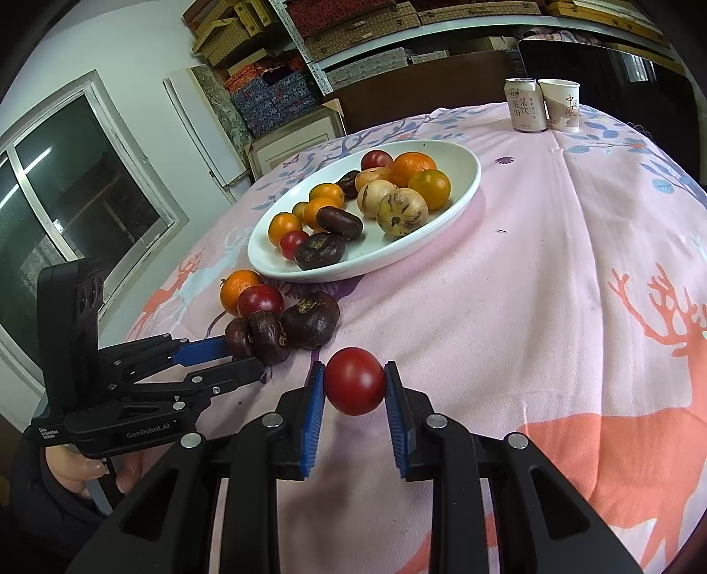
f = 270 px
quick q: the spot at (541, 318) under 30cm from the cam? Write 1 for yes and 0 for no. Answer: 1
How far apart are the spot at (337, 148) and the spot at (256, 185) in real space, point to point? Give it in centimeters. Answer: 21.9cm.
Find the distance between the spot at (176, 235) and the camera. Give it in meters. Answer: 1.145m.
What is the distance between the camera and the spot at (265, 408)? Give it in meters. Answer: 0.167m.
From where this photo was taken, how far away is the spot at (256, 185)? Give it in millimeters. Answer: 607mm.
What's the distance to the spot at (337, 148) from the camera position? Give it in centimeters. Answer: 56.3cm.
